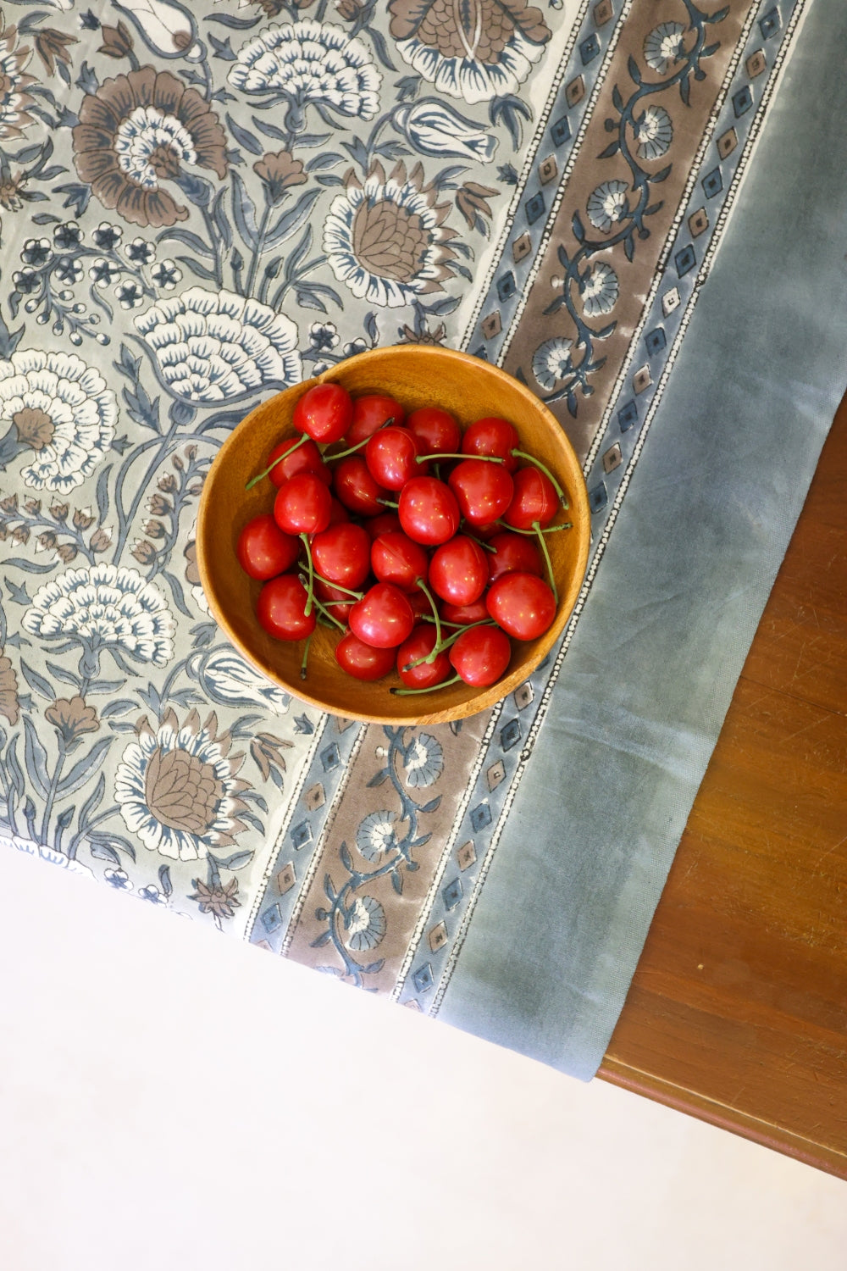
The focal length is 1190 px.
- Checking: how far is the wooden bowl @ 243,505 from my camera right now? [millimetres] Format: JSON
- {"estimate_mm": 485}
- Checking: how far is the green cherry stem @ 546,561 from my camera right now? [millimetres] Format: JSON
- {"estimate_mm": 471}
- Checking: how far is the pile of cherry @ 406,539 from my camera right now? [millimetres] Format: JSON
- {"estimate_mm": 473}
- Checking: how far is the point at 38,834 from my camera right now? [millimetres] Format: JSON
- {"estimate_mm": 544}
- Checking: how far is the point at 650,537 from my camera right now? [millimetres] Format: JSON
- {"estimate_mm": 534}
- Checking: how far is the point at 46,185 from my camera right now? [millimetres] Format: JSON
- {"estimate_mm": 543}
